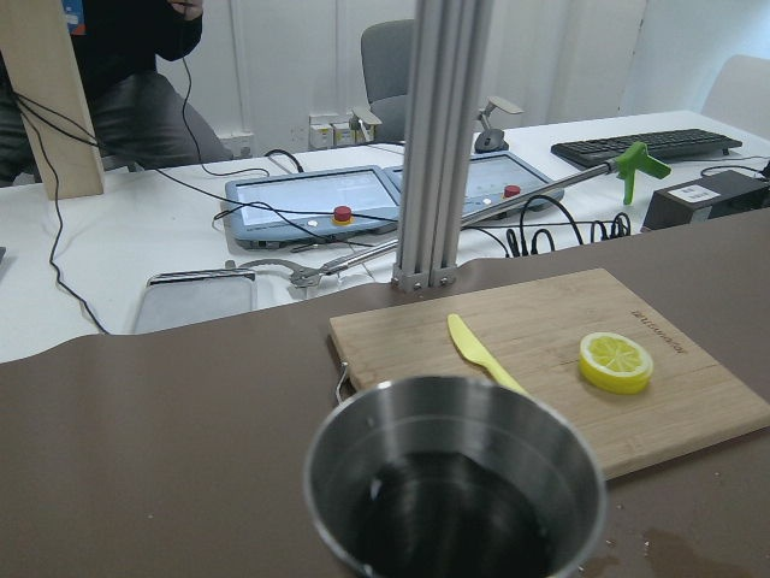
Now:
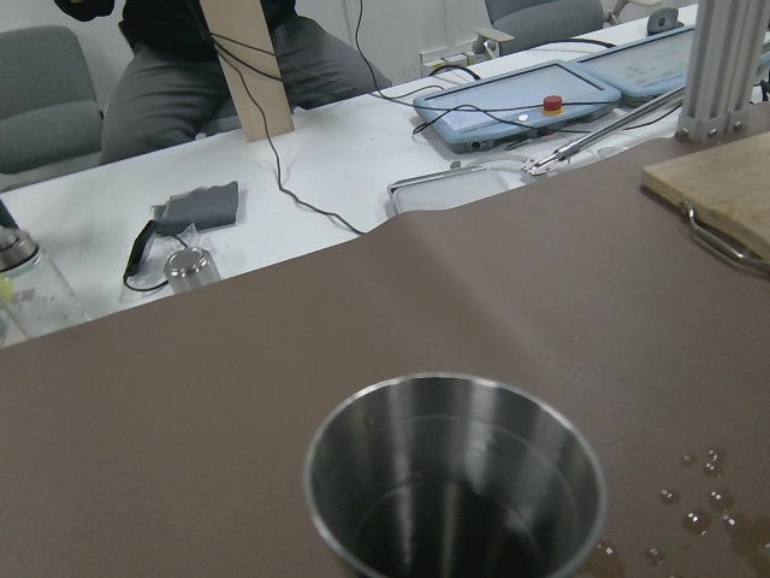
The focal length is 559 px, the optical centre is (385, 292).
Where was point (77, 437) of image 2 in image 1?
out of view
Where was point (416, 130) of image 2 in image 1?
[218, 216]
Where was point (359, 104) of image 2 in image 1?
[182, 174]
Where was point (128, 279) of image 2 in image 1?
out of view
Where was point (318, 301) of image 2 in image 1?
out of view
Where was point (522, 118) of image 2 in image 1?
[312, 224]
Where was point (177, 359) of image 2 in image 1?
out of view
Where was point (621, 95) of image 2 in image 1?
hidden
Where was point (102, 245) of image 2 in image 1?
out of view
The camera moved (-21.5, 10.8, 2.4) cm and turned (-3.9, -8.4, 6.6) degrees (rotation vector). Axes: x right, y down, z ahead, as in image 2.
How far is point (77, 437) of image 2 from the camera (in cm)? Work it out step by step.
Match in image 1: out of view, so can't triangulate
Depth by eye: about 38.7 cm
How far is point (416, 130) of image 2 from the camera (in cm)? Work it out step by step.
Match in image 1: (218, 216)
Lens distortion: small
Without the rotation = (218, 216) rotated by (3.9, 8.4, -6.6) degrees = (293, 195)
Shift in x = 293 - 416 = -123 px
Pixels from centre = 293 - 385 = -92 px
Depth = (focal length * move right - pixels from centre * move ahead) / shift = (559 * (-21.5) - (-92) * 2.4) / (-123) = (-12018.5 - (-220.8)) / (-123) = -11797.7 / (-123) = 95.9 cm
